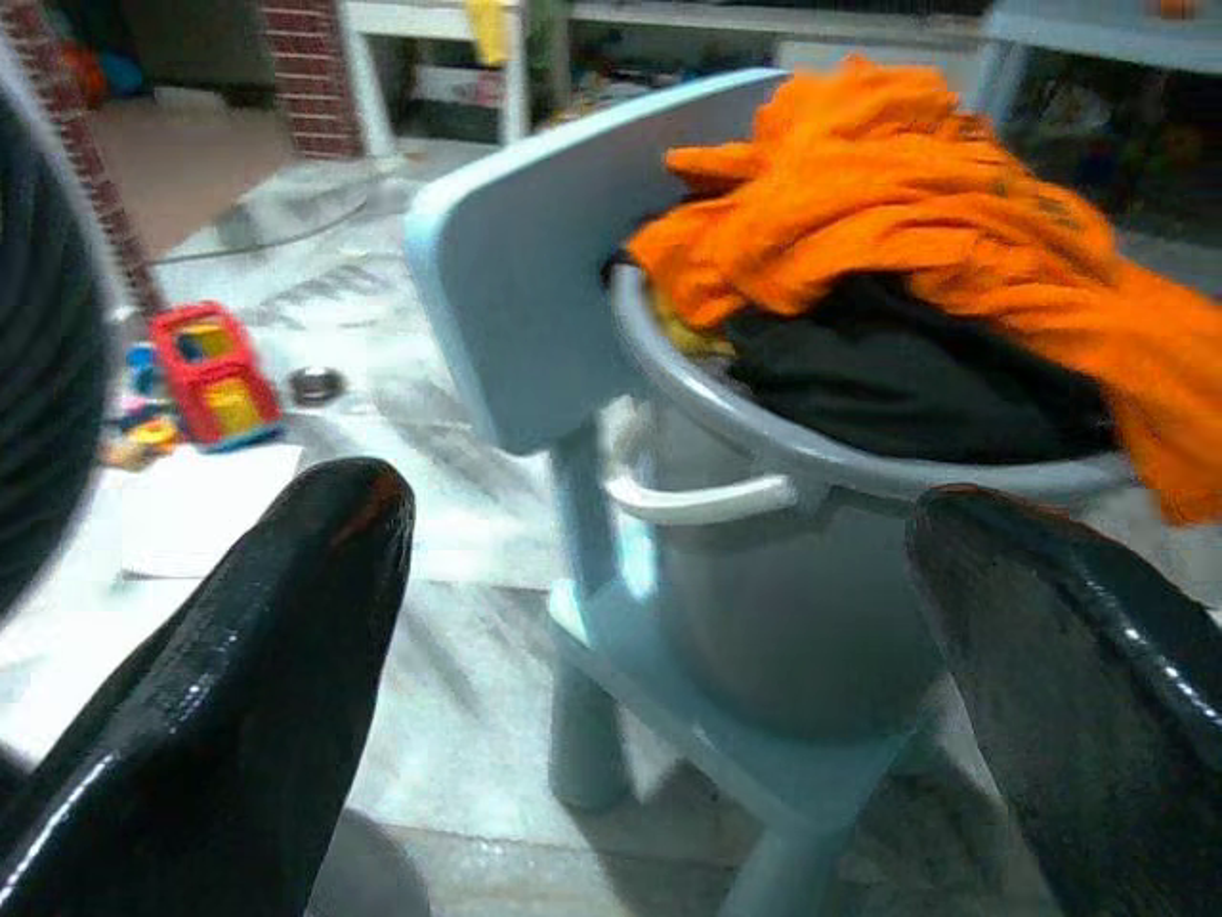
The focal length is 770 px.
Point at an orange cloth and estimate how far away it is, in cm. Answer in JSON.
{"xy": [863, 172], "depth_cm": 36.6}
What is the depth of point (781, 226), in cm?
36.6
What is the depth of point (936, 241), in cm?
33.1
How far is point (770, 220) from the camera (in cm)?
36.8
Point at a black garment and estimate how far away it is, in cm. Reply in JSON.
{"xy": [898, 377], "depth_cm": 32.4}
